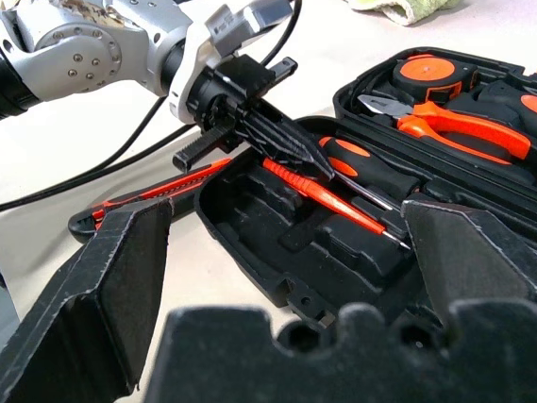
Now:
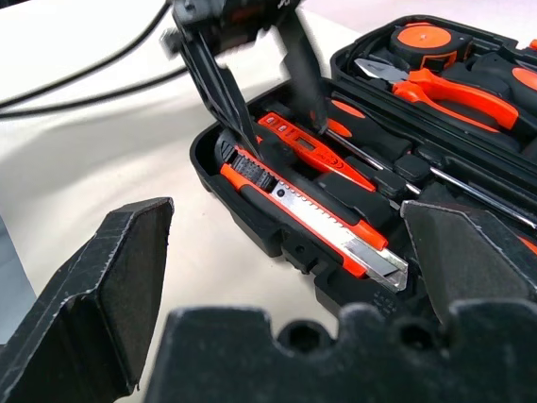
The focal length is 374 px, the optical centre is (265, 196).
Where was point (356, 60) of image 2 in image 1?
[359, 97]
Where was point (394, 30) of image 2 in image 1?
[396, 64]
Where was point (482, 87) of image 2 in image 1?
[490, 117]
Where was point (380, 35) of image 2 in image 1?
[383, 70]
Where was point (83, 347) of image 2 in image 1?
on the gripper
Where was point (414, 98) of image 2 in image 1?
[420, 133]
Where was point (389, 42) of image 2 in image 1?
[391, 77]
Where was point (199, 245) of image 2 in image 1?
[204, 297]
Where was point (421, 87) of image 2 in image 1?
[426, 121]
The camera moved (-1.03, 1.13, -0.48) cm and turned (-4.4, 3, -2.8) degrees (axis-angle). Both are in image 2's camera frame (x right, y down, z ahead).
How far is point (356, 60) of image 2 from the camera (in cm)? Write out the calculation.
In image 1: (359, 97)
Lens distortion: small
Corrected for the turn = (359, 97) rotated by (4.4, -3, 2.8) degrees = (346, 71)
Parallax in y = 71 - 60 = 11 px
Pixels from centre = 71 - 196 = -125 px
Depth = (focal length × move down - pixels from centre × move ahead) / parallax = (374 × 1.13 - (-125) × (-0.48)) / 11 = (422.62 - 60) / 11 = 362.62 / 11 = 33.0 cm
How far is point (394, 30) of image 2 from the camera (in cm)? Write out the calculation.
In image 1: (396, 64)
Lens distortion: small
Corrected for the turn = (396, 64) rotated by (4.4, -3, 2.8) degrees = (385, 40)
Parallax in y = 40 - 30 = 10 px
Pixels from centre = 40 - 196 = -156 px
Depth = (focal length × move down - pixels from centre × move ahead) / parallax = (374 × 1.13 - (-156) × (-0.48)) / 10 = (422.62 - 74.88) / 10 = 347.74 / 10 = 34.8 cm
